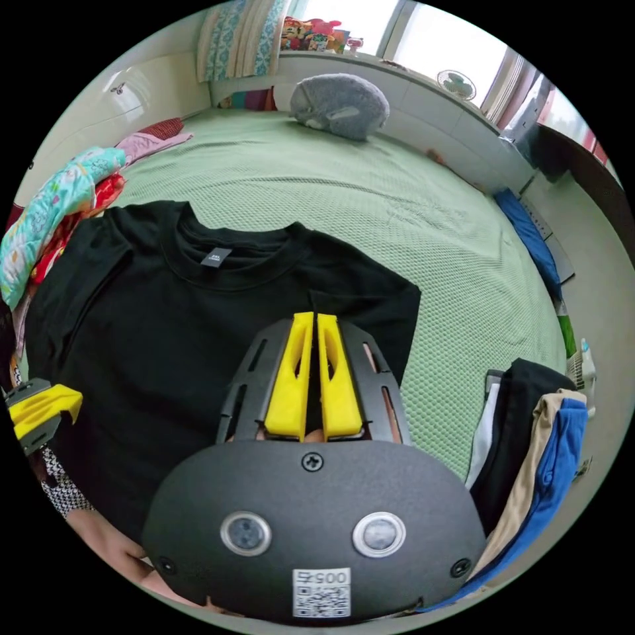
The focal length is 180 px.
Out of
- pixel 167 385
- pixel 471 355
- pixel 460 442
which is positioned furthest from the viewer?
pixel 471 355

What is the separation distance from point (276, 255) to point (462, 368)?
288 mm

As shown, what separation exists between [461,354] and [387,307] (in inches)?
5.48

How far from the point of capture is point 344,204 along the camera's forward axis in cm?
29.9

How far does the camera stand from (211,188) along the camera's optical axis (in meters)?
0.266

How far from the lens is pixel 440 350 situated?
215mm

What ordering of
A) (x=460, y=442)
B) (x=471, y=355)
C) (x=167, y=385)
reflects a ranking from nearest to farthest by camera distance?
(x=167, y=385) → (x=460, y=442) → (x=471, y=355)

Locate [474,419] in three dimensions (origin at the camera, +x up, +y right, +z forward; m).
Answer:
(-0.134, 0.214, 0.180)

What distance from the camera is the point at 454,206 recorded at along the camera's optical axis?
447mm

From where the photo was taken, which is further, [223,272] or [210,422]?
[223,272]

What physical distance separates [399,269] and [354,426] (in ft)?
0.810

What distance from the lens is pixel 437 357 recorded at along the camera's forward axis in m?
0.211

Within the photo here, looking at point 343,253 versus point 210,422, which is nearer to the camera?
point 210,422

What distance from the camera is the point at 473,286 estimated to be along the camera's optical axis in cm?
27.9

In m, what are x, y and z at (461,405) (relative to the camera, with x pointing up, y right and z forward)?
(-0.111, 0.188, 0.187)

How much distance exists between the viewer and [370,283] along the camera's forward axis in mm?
219

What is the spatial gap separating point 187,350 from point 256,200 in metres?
0.258

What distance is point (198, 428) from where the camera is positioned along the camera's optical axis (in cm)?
14.0

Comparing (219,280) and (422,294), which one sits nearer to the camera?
(219,280)

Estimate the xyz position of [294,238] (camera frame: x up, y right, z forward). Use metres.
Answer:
(0.105, -0.033, 0.218)

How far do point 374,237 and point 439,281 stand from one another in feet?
0.422

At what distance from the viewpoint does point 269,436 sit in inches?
2.32

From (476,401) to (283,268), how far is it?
1.043 ft
